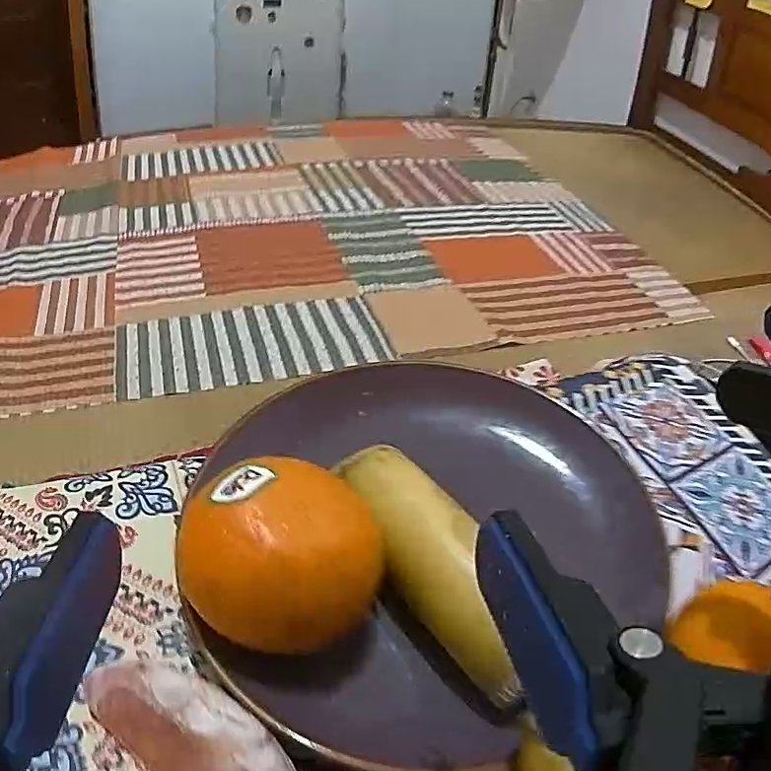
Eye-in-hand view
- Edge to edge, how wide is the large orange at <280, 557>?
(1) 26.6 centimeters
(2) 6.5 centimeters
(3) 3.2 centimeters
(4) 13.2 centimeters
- (2)
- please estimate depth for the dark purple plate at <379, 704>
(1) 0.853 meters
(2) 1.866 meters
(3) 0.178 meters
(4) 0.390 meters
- (3)
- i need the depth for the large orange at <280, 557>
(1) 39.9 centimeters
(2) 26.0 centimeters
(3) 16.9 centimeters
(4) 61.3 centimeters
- (3)
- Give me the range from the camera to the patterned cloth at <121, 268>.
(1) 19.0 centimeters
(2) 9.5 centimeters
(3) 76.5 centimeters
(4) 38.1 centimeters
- (3)
